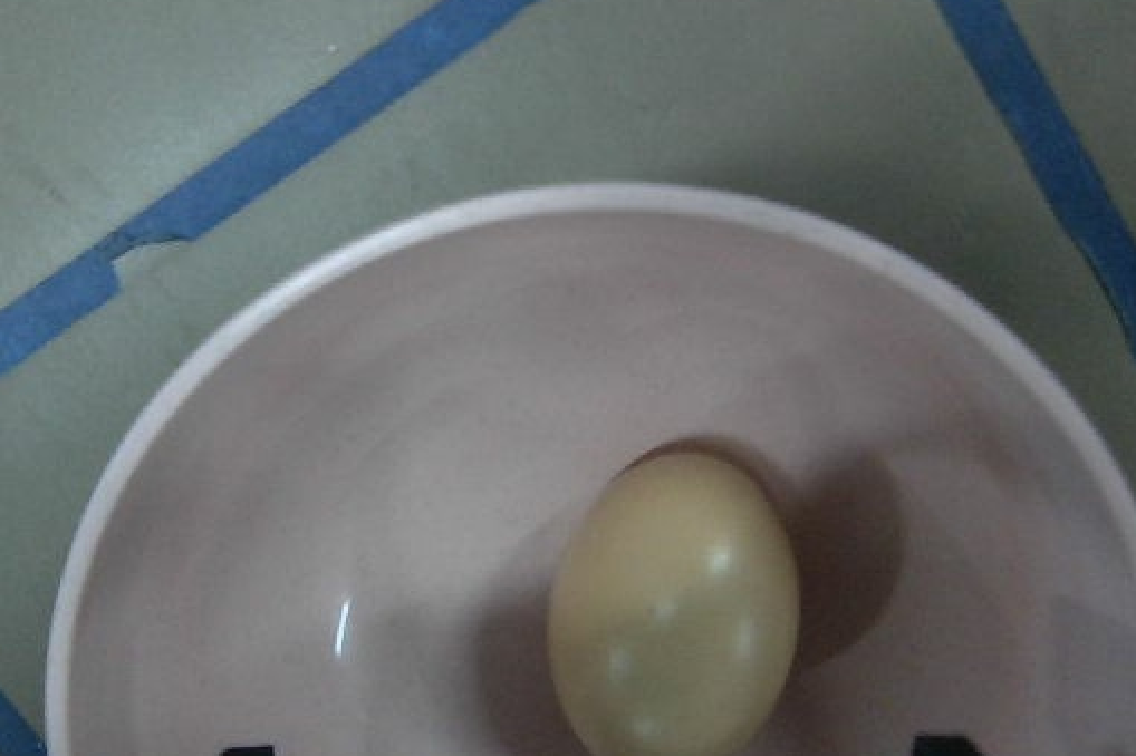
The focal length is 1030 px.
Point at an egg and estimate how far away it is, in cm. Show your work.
Location: (670, 630)
Edges: (547, 616), (797, 616)
Apparent span = 797 - 547 = 250 px
Actual span: about 4.2 cm
Distance = focal length * actual span / apparent span = 1030 * 4.2 / 250 = 17.3 cm
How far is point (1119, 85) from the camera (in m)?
0.185
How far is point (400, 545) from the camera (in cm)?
19.7
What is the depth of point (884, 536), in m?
0.178
